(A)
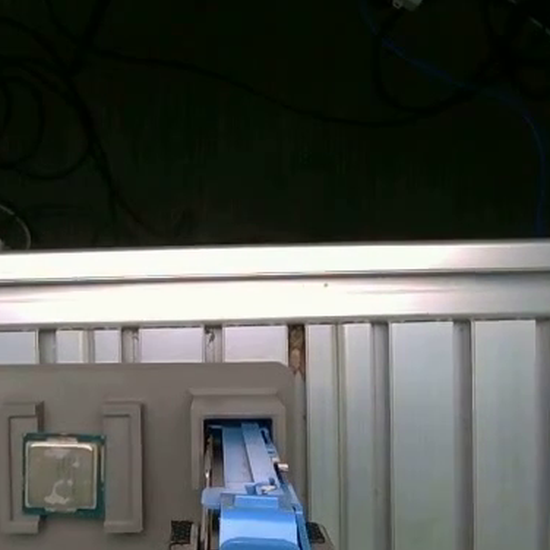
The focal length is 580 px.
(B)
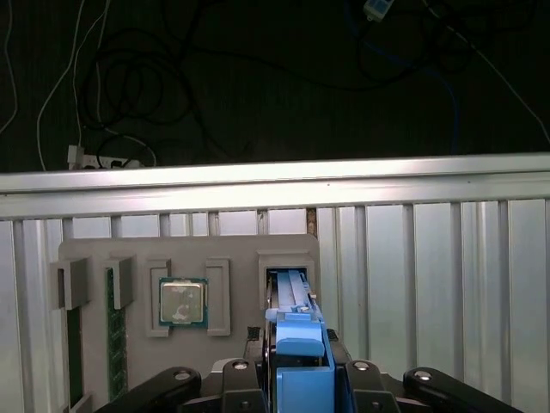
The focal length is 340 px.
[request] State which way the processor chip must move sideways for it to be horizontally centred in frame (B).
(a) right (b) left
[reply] a
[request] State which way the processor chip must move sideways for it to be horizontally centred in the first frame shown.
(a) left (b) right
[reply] b
